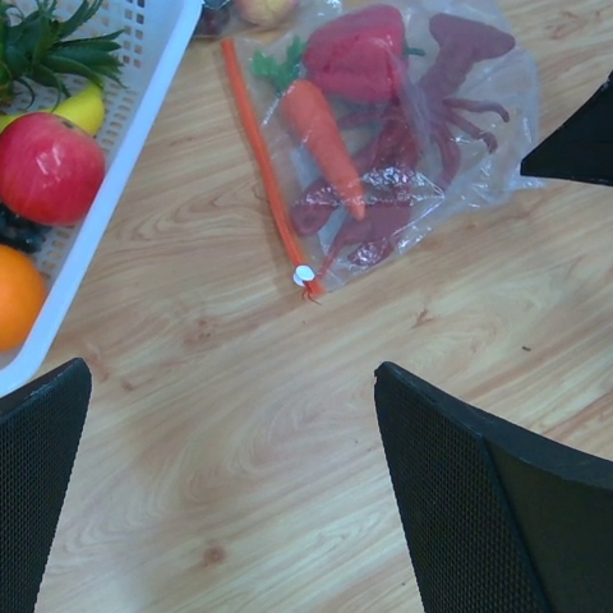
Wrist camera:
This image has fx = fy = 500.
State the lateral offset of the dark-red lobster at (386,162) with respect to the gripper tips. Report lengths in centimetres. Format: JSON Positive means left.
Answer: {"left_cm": -13}
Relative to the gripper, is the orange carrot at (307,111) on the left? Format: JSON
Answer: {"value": false}
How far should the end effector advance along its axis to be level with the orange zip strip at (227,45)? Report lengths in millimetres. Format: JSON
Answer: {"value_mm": 417}
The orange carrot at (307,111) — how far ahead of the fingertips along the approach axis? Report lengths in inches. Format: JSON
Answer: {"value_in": 13}
